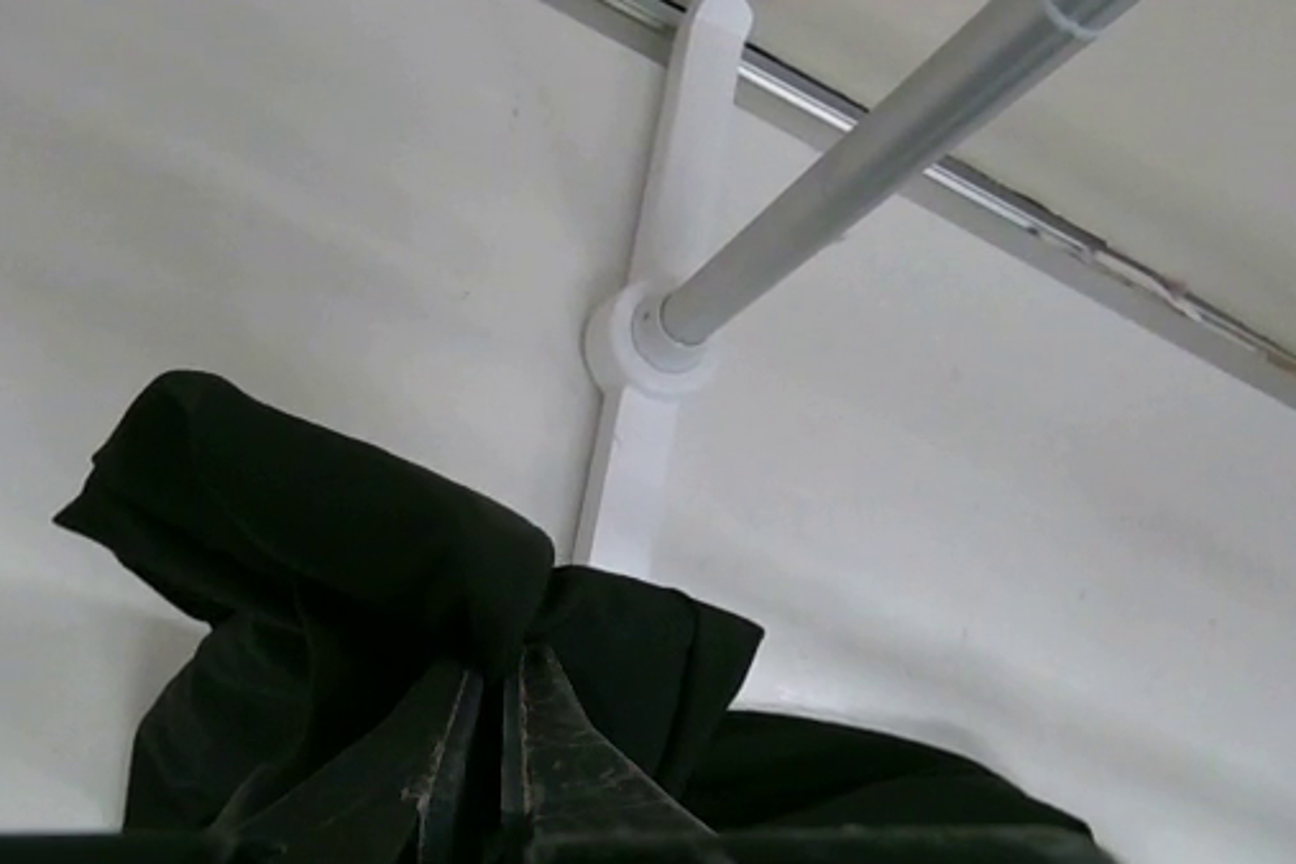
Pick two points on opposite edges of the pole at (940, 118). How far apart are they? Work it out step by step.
True size ≈ 2.2 cm
Opposite edges: (908, 78), (958, 140)
Apparent size = √((958 − 908)² + (140 − 78)²) = 80 px
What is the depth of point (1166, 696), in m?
0.520
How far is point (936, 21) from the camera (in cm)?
46.1
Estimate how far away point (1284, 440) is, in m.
0.573
